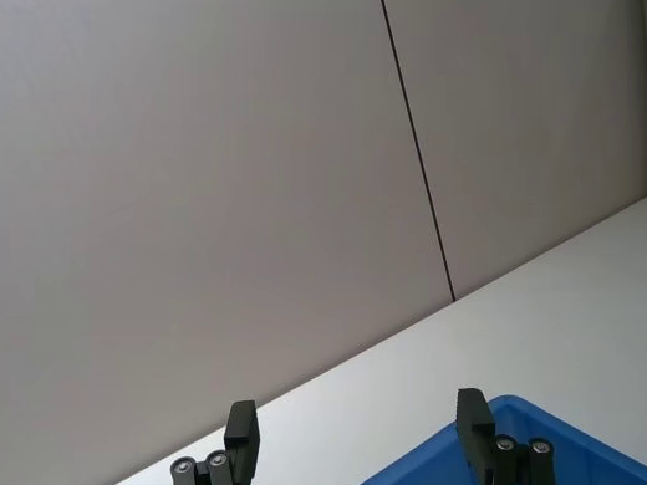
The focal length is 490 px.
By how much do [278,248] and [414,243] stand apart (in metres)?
0.178

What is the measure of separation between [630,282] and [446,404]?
290mm

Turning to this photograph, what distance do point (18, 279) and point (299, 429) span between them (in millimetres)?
285

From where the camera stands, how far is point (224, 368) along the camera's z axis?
0.512m

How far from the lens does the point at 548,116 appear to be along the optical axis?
662 mm

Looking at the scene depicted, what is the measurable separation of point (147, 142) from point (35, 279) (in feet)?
0.504

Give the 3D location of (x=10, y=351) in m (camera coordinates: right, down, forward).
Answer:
(-0.267, 0.093, 0.418)

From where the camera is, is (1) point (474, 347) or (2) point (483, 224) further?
(2) point (483, 224)

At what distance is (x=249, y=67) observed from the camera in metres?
0.487

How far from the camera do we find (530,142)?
2.155ft

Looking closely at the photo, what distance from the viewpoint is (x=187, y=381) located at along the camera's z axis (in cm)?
49.5

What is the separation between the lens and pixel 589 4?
2.169ft

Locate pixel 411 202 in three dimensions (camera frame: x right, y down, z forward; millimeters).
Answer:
(106, -48, 589)

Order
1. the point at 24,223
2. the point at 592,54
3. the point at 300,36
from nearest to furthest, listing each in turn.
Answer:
1. the point at 24,223
2. the point at 300,36
3. the point at 592,54

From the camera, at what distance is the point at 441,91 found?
587 mm

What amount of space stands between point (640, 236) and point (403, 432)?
0.466 m

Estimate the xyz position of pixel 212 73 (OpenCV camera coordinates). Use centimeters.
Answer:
(-10.7, -16.2, 47.2)

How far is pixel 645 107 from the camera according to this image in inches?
29.09

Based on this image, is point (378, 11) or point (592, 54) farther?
point (592, 54)

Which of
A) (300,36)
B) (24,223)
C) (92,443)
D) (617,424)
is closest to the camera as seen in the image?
(617,424)

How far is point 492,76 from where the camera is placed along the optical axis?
614mm

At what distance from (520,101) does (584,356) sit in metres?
0.342
